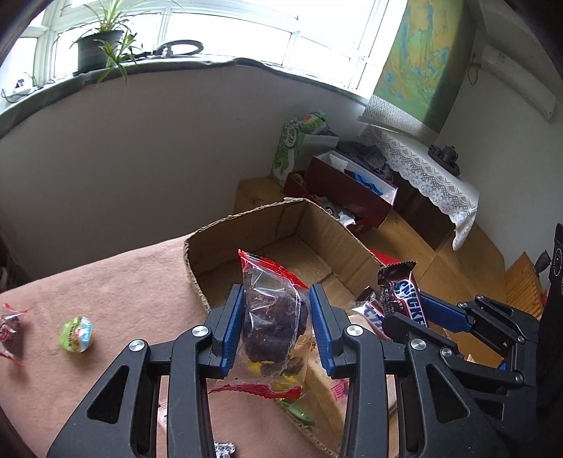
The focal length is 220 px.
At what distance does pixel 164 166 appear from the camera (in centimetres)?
57.8

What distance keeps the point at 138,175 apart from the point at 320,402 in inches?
26.96

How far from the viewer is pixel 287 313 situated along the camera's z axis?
0.094 meters

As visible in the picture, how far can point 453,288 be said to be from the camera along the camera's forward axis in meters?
0.713

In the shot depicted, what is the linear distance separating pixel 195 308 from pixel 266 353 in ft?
0.448

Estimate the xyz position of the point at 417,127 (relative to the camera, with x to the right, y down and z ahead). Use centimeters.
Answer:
(103.3, -79.1, 120.2)

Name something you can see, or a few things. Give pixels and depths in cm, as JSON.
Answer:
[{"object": "chocolate cake packet", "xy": [273, 321], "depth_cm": 9.1}]

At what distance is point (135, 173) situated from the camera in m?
0.529

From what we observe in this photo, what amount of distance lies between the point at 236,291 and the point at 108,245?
0.786m

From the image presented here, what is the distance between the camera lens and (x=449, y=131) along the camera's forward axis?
143.2 cm

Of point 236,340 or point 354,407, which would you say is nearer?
point 354,407

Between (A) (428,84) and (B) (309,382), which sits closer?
(B) (309,382)

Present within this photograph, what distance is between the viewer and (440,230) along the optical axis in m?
1.060

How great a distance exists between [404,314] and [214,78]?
65.1 centimetres

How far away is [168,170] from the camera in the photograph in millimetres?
597

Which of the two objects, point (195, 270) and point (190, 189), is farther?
point (190, 189)

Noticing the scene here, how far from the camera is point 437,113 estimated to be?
1231mm

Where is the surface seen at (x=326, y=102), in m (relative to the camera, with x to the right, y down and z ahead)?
(0.198, -0.533, 0.742)
